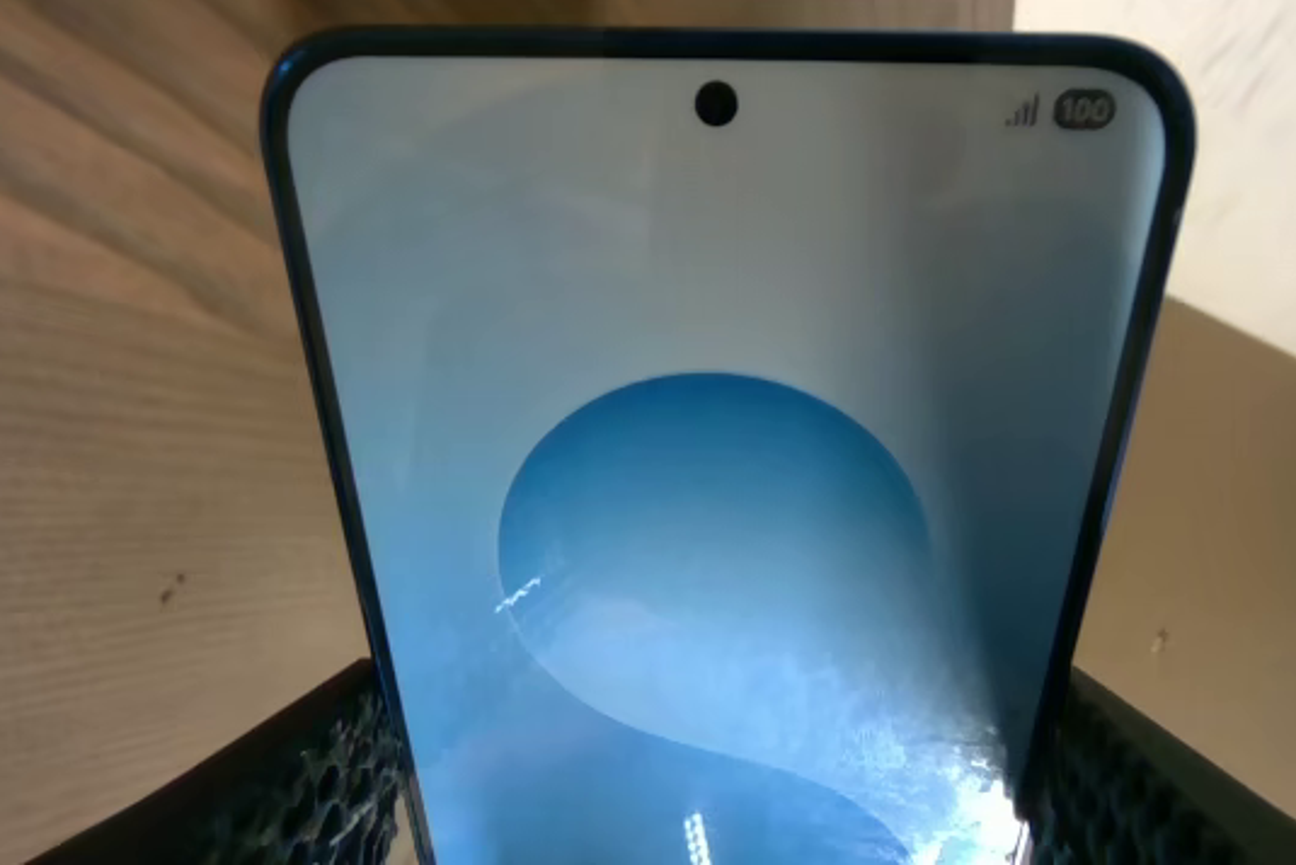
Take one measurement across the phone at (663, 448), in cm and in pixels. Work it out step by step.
Real size ≈ 7.9 cm
Edge pixels: (327, 446), (1119, 453)
Apparent size = √((1119 - 327)² + (453 - 446)²) = 792 px
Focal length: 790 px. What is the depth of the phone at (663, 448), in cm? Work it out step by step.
Depth = focal length · real size / apparent size = 790 · 7.9 / 792 = 7.9 cm
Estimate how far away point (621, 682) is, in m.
0.090
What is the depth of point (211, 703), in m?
0.248
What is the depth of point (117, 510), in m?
0.182
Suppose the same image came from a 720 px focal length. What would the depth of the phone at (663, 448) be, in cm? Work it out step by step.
Depth = focal length · real size / apparent size = 720 · 7.9 / 792 = 7.2 cm
